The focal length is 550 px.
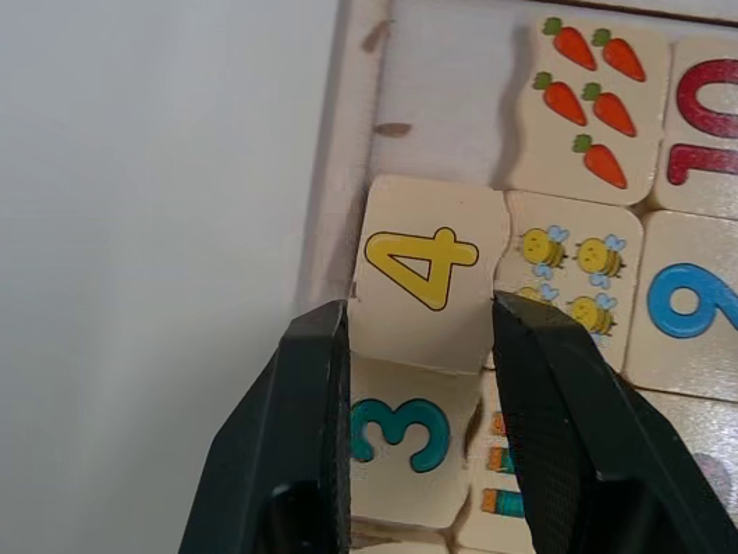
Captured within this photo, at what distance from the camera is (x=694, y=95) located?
10.7 cm

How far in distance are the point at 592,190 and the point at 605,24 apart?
0.110 ft

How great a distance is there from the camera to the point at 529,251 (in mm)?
108

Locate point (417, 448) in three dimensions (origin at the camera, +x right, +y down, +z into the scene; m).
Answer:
(0.009, 0.034, 0.110)

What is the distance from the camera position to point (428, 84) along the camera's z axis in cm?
11.0

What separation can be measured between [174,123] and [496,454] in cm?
9.5

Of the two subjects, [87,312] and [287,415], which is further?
[87,312]

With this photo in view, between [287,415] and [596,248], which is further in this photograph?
[596,248]

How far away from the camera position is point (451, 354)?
0.100 metres

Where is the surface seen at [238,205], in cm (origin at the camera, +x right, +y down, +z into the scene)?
(-2.7, -1.5, 11.4)

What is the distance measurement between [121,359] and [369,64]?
0.081m

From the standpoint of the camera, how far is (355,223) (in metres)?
0.111

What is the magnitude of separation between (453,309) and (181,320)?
5.7 cm

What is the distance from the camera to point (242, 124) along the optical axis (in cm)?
11.3

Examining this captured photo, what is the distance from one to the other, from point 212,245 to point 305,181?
0.024m

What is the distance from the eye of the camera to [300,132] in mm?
113

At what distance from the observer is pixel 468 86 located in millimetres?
110

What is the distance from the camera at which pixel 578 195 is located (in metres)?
0.108

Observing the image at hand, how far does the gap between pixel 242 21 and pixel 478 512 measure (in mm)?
112

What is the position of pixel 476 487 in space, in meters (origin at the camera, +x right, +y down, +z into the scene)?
(0.021, 0.042, 0.110)
